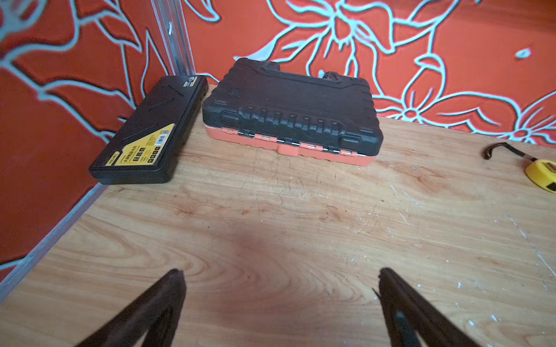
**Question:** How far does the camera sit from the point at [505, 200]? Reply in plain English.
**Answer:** 28.9 cm or so.

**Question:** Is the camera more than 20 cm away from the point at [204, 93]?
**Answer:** Yes.

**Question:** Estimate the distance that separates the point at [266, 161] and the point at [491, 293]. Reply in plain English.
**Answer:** Approximately 29.3 cm.

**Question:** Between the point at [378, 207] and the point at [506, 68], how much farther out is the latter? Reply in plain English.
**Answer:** It's 8.4 cm deeper.

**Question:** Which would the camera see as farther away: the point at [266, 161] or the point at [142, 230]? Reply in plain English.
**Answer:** The point at [266, 161] sits farther back.

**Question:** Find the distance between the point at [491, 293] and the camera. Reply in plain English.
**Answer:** Roughly 20.5 cm.

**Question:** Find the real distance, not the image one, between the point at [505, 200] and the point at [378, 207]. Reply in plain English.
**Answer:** It's about 20.4 cm.

